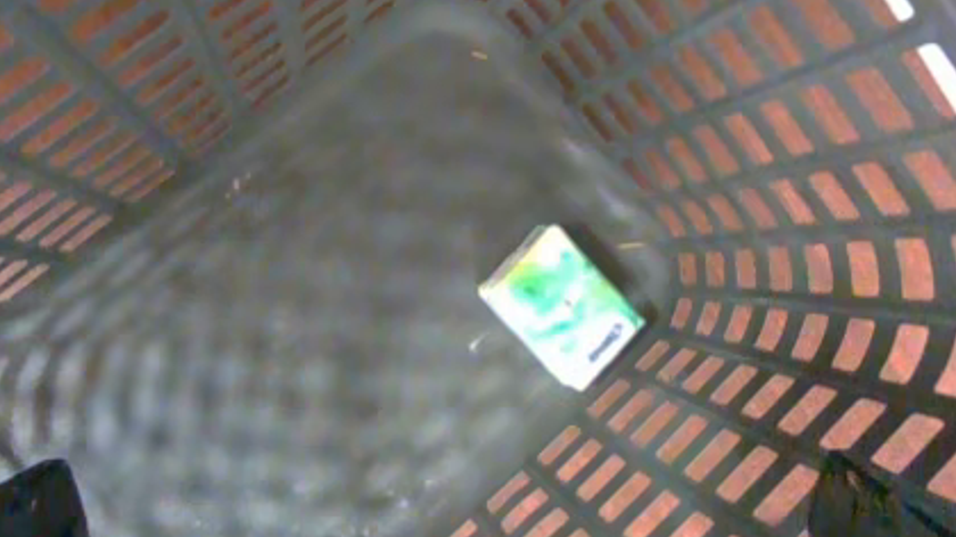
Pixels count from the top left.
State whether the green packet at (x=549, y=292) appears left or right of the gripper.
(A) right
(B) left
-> (A)
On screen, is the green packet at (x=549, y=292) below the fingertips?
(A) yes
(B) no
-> (B)
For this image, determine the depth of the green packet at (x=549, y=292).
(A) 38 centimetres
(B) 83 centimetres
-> (A)
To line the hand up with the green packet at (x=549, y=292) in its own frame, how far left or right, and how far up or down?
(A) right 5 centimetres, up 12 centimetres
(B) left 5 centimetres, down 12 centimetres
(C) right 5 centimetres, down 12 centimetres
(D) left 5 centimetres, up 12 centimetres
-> (C)
